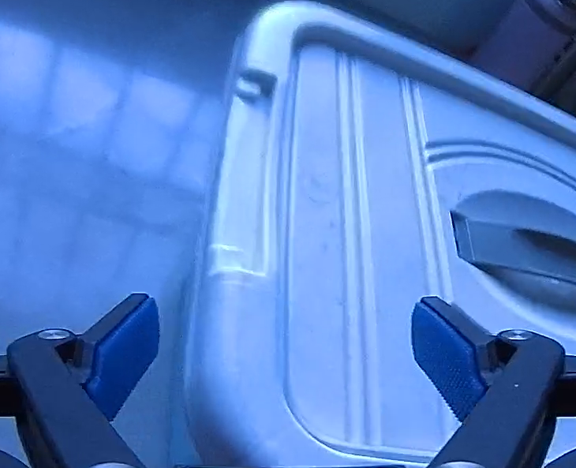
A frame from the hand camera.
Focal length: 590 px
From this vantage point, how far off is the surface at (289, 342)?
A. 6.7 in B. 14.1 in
A
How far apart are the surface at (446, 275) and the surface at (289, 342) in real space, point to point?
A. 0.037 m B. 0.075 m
B
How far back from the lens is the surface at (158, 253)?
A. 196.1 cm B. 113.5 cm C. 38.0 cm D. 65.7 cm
C
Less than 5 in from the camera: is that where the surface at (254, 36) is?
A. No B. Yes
A
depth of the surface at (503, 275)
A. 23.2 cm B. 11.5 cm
A
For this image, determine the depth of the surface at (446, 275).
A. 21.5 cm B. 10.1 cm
A
